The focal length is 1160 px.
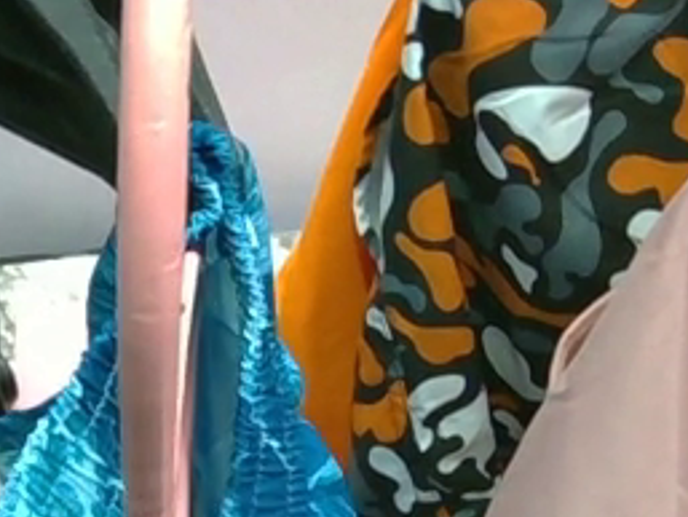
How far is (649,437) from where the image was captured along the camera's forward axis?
362 mm

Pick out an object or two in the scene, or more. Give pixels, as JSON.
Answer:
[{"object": "hanger rod", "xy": [153, 170]}, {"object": "shorts", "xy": [269, 491]}]

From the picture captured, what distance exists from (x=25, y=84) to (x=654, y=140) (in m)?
0.265

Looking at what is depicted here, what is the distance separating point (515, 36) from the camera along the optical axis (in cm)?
42.4

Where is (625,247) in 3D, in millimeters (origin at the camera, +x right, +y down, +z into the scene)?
(108, -2, 476)

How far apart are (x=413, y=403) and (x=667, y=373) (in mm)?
159

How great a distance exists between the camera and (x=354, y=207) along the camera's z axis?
49.2 centimetres

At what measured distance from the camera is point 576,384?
360mm

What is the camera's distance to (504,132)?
441mm

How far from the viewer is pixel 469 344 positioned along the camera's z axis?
0.493 meters

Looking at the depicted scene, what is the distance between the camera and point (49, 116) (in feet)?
0.926

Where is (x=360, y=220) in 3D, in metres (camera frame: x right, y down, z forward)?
(0.005, -0.014, 0.490)

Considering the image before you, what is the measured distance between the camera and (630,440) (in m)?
0.360
